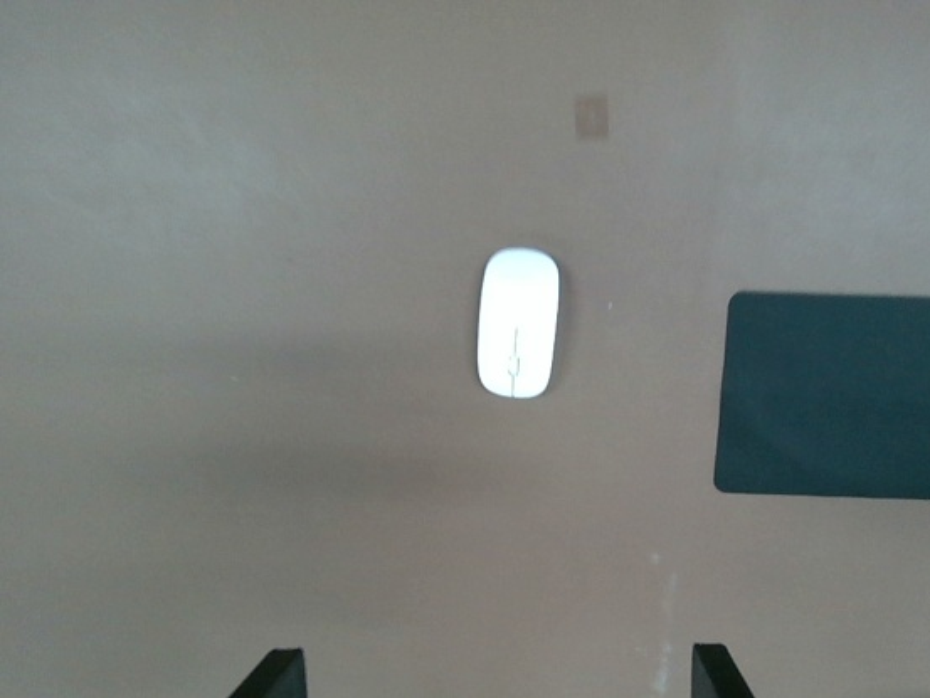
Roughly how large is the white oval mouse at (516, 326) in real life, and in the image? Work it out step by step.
Real span ≈ 11.4 cm
Opposite edges: (511, 397), (523, 248)
Span in pixels = √((523 - 511)² + (397 - 248)²) = 149 px
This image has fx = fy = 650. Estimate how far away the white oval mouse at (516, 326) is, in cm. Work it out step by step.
Distance = focal length · real span / span in pixels = 650 · 11.4 / 149 = 49.7 cm
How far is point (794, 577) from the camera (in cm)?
54.8
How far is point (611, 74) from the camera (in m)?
0.462
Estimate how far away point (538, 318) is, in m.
0.495
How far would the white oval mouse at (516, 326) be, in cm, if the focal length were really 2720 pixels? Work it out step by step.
Distance = focal length · real span / span in pixels = 2720 · 11.4 / 149 = 208.1 cm
